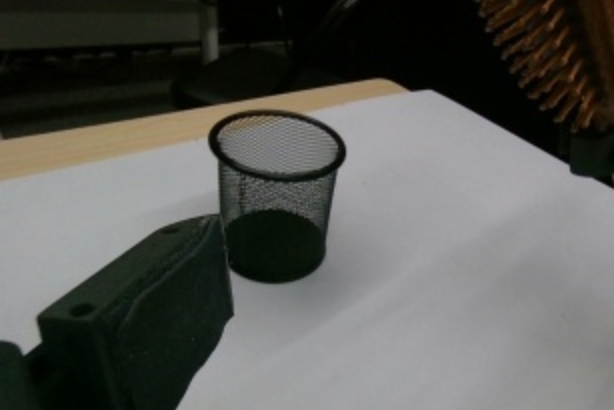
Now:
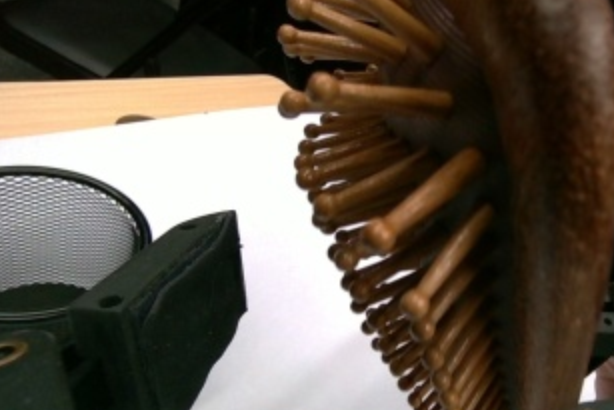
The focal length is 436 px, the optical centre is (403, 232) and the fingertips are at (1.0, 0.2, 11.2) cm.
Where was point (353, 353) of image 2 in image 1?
[506, 232]
